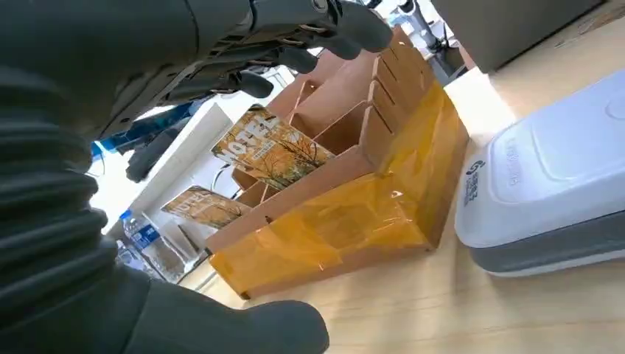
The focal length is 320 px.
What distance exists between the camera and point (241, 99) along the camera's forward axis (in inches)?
22.74

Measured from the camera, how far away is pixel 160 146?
2.474 ft

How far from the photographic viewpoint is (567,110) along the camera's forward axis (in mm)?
129

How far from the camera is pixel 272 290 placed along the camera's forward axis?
26.5 cm
